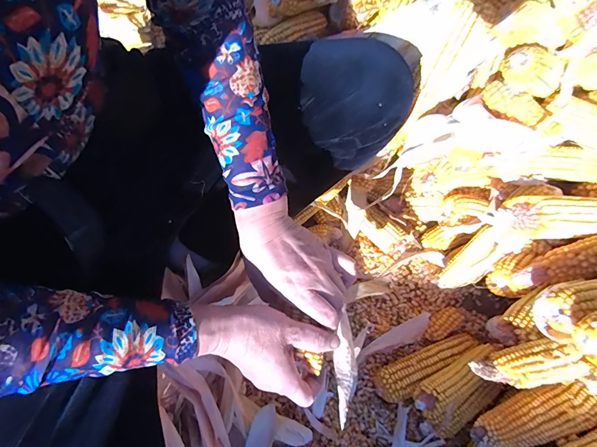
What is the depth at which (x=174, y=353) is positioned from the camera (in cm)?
28.1

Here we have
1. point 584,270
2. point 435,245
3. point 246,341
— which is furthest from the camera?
point 435,245

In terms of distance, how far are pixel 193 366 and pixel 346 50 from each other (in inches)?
18.01

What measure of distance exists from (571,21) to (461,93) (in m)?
0.146

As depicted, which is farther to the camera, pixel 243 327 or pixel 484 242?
pixel 484 242

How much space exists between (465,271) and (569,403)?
193mm

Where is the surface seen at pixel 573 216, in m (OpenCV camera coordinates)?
(0.341, -0.009, 0.483)

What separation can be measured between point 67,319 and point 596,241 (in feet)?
1.921

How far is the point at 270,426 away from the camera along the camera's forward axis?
0.498m

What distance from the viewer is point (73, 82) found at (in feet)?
0.719

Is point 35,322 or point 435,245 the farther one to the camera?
point 435,245

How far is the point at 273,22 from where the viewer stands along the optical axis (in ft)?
1.838

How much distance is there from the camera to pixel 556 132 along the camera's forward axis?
54.1 cm

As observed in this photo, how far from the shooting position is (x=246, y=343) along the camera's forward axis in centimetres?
31.0

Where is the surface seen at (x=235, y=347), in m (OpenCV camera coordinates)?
(-0.057, 0.110, 0.309)

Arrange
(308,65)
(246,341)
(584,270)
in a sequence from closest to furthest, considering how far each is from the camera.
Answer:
1. (246,341)
2. (308,65)
3. (584,270)

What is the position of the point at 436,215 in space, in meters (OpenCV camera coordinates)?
(0.230, -0.014, 0.624)

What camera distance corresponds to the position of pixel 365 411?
579 millimetres

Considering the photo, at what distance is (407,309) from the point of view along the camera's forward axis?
0.647 m

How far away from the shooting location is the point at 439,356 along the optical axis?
1.891 feet

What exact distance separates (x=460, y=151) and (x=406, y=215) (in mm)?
166

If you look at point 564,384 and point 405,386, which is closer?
point 564,384

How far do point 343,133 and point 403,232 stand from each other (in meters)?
0.288
